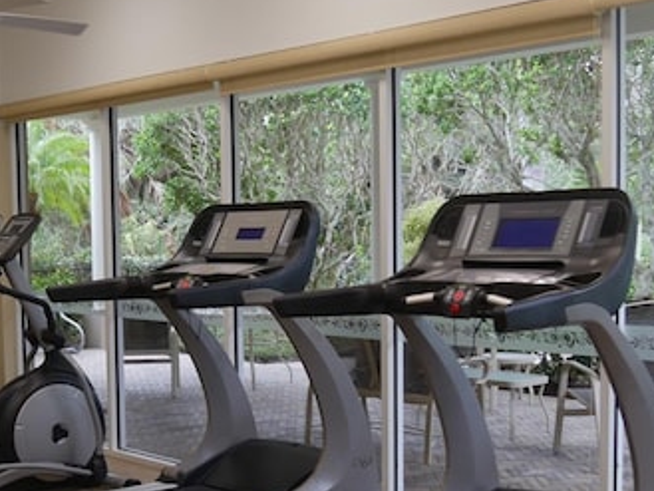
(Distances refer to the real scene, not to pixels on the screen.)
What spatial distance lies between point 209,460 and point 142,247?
6.87 feet

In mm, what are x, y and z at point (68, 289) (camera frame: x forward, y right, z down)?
(4601, -1096, 183)

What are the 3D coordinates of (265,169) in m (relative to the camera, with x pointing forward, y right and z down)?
(5.79, -0.32, -0.39)

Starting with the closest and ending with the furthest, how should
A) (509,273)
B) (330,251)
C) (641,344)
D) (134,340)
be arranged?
1. (509,273)
2. (641,344)
3. (330,251)
4. (134,340)

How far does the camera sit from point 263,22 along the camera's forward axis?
18.1 ft

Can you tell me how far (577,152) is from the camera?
14.9 ft

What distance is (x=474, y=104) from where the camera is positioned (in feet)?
16.2

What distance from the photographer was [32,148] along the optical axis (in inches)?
291

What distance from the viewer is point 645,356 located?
427 cm

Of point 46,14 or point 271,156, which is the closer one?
point 271,156

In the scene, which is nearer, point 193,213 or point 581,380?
point 581,380

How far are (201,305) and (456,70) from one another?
1594 mm

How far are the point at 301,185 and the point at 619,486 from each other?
85.5 inches

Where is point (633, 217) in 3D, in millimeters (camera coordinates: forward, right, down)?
(3557, 948, -82)

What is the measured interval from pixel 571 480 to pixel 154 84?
9.94ft

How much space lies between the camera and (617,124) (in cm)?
432

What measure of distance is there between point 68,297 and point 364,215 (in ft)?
4.94

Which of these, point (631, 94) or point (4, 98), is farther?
point (4, 98)

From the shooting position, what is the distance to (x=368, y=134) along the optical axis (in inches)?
208

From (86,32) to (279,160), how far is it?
1691 mm

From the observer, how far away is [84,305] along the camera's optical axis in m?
6.93

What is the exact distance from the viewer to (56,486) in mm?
5584

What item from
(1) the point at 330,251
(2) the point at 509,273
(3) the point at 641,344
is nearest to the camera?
(2) the point at 509,273
